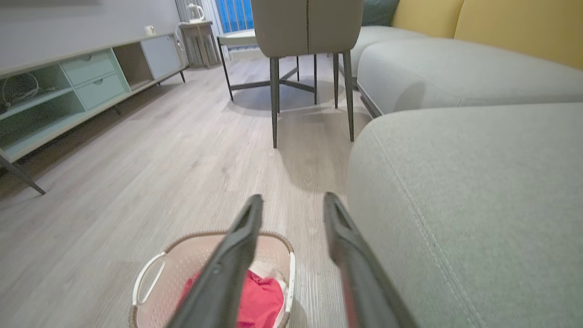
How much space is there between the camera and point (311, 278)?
0.57 meters

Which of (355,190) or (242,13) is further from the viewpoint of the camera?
(242,13)

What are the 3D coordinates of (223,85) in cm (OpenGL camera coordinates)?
(-69.5, 79.7, -231.0)

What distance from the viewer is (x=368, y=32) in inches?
77.22

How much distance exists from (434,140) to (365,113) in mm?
1063

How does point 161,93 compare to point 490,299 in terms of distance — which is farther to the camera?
point 161,93

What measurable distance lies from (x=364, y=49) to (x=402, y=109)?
2.793ft

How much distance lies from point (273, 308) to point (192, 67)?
11.577 ft

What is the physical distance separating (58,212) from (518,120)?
4.899 feet

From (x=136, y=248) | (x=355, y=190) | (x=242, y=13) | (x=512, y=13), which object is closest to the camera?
(x=355, y=190)

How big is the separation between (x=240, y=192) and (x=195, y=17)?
3.49 metres

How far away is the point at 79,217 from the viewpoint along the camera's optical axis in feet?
2.78

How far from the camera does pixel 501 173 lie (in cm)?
29.8

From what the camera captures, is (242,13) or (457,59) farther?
(242,13)

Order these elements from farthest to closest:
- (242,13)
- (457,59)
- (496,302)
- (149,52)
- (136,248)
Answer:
(242,13) → (149,52) → (457,59) → (136,248) → (496,302)

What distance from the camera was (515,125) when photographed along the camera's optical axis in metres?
0.38

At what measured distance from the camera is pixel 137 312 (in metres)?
0.40

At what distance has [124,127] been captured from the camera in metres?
1.61

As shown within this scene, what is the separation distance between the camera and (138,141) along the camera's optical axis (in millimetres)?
1368

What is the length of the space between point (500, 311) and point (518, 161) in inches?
8.68

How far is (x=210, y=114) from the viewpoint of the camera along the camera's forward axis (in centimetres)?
163.4

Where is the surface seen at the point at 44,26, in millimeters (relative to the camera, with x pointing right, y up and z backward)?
(-1807, 1002, -1532)

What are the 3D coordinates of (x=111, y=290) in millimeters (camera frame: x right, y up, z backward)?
(-487, -348, -589)
